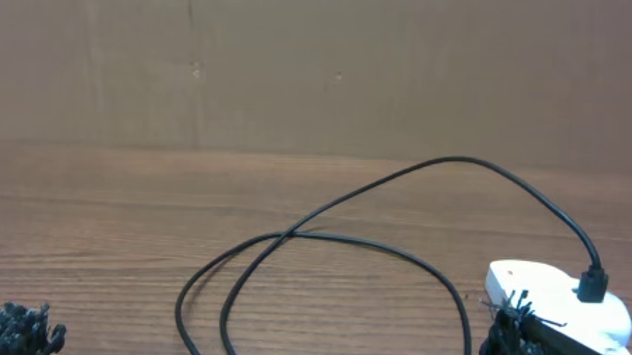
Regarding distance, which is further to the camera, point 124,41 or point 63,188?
point 124,41

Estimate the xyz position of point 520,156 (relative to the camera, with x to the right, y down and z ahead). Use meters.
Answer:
(0.271, -0.029, 0.638)

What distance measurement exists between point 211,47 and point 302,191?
0.228 metres

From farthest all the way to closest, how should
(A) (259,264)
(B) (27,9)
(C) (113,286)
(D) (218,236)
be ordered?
(B) (27,9) > (D) (218,236) > (A) (259,264) > (C) (113,286)

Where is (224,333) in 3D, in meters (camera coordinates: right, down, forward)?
(-0.068, 0.115, 0.335)

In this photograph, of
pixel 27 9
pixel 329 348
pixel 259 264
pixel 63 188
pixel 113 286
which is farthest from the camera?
pixel 27 9

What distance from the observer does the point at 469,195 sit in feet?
1.822

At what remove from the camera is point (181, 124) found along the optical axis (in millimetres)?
631

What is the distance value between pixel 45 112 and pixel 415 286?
0.563 meters

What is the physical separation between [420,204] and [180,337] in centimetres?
30.5

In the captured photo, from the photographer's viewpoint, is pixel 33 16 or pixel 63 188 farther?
pixel 33 16

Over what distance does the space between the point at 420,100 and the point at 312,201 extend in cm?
20.9

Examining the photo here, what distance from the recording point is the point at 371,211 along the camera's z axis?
0.510 m

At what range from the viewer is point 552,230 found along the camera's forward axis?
1.621 feet

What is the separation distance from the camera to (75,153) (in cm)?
61.0

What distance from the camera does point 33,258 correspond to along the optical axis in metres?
0.402

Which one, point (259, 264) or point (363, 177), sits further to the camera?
point (363, 177)

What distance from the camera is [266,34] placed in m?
0.577

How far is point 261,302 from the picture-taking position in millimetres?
371

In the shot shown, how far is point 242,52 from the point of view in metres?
0.588

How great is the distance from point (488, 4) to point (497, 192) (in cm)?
22.5

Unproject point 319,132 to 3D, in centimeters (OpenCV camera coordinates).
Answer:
(0.3, -6.2, 63.2)

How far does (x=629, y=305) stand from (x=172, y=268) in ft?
1.257
